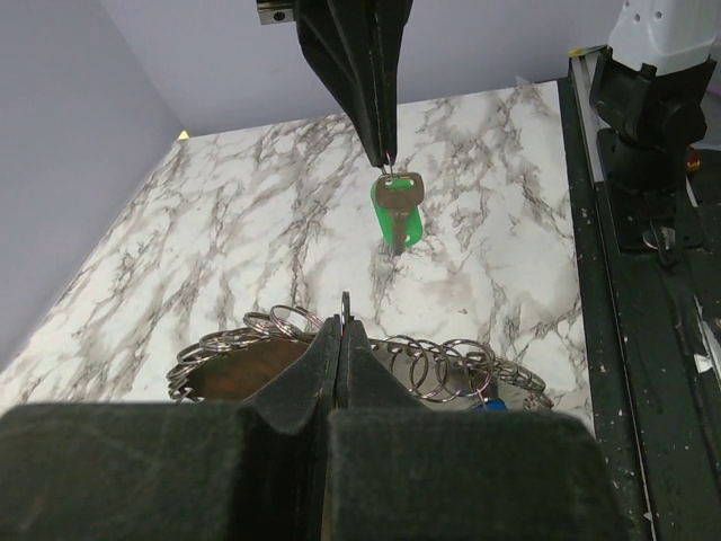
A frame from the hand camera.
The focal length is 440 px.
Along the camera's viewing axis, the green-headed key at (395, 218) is 231mm out.
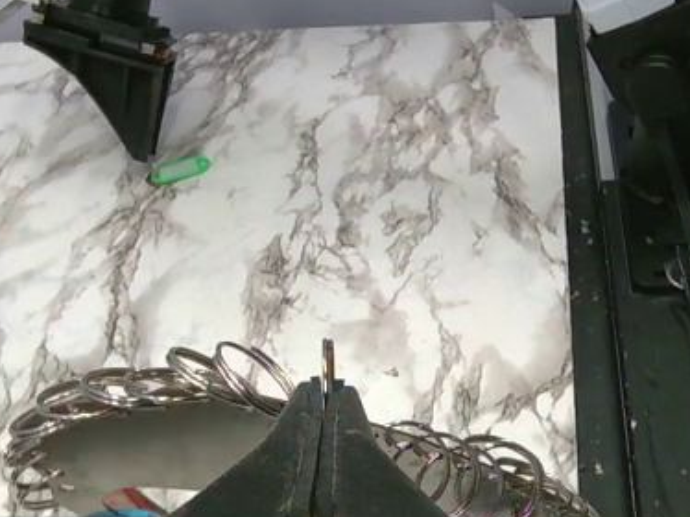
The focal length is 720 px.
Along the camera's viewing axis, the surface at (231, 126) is 647mm out.
